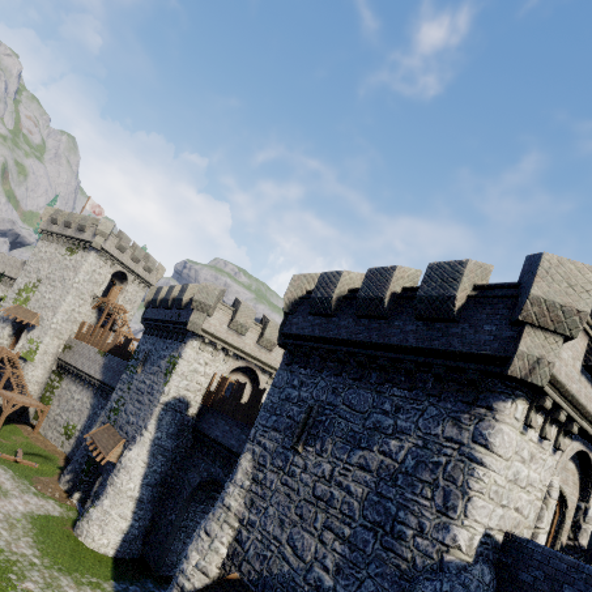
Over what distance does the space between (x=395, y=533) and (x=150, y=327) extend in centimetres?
2638

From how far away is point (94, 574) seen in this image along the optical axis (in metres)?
19.2

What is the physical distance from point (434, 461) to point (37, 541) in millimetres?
21259

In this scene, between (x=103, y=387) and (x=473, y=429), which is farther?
(x=103, y=387)

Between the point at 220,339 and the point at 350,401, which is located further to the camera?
the point at 220,339

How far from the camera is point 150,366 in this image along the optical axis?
28.9 meters

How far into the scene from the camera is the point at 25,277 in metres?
47.3

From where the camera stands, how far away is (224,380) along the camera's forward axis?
25.8 metres

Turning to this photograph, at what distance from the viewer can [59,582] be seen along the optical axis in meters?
17.2

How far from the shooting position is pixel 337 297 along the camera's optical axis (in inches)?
642

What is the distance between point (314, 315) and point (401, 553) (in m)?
9.17

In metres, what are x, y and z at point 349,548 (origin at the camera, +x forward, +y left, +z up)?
(11.32, -1.53, -7.23)

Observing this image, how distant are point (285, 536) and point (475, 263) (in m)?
10.4

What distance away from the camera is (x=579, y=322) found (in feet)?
34.2

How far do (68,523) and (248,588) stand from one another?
17.1 meters

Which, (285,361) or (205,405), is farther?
(205,405)

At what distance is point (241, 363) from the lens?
2843 cm

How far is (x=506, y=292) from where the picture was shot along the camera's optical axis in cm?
1171

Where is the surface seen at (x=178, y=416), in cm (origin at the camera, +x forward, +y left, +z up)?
(2557, 756, -778)

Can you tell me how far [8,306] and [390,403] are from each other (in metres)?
49.1

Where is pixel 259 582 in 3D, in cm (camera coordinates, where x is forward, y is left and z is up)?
(1280, 120, -952)

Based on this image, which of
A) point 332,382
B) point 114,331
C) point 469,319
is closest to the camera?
point 469,319

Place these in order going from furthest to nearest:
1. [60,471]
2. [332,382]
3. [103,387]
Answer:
[103,387] → [60,471] → [332,382]
